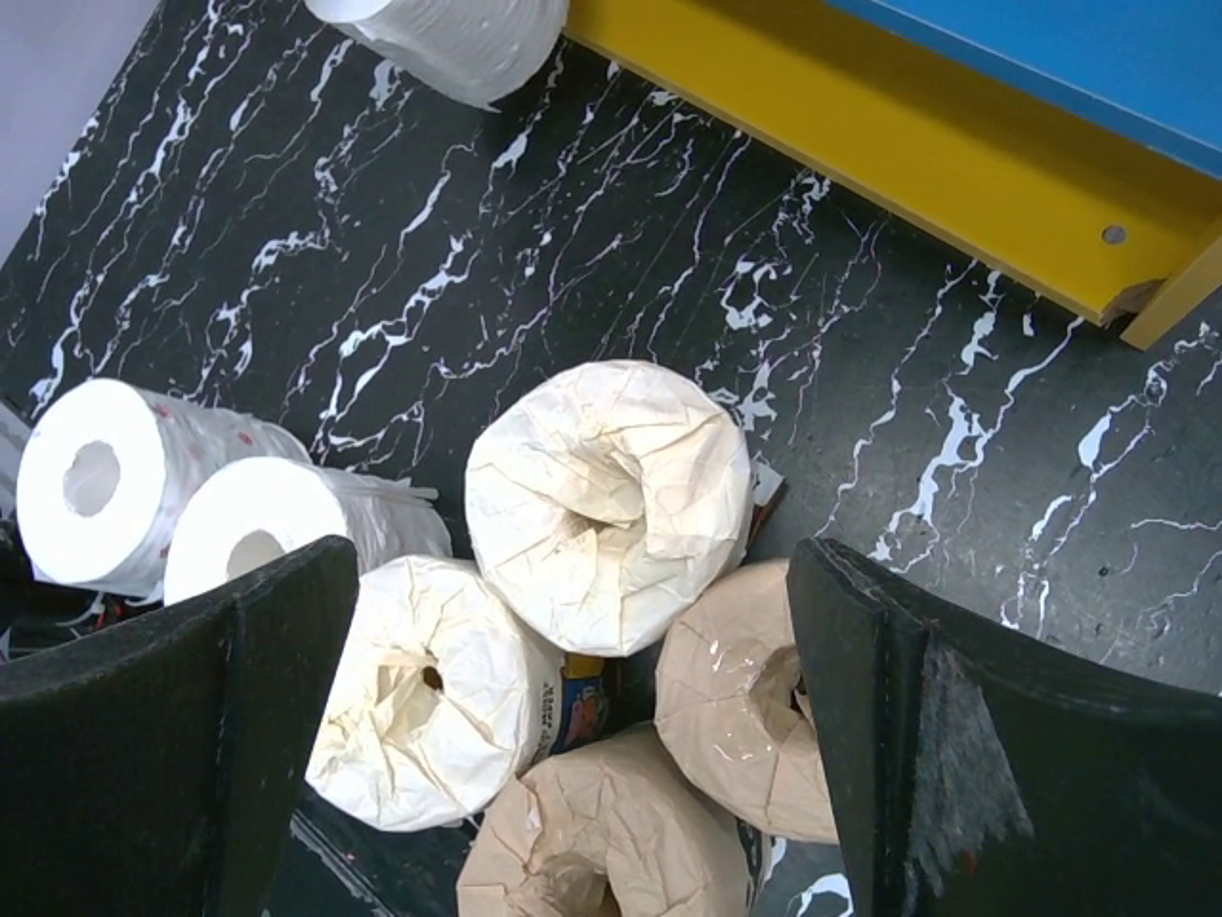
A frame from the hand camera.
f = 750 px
Question: If someone pokes the left side of the tan roll seen at <732, 726> from the camera's perspective, does it slide closer or farther with respect to the white roll seen at <260, 507>?
Answer: farther

Question: If some code reports x(the paper towel wrapper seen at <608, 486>) < x(the white roll seen at <260, 507>) for this photo, which way across the image, right or left, does its x-axis run?
Answer: left

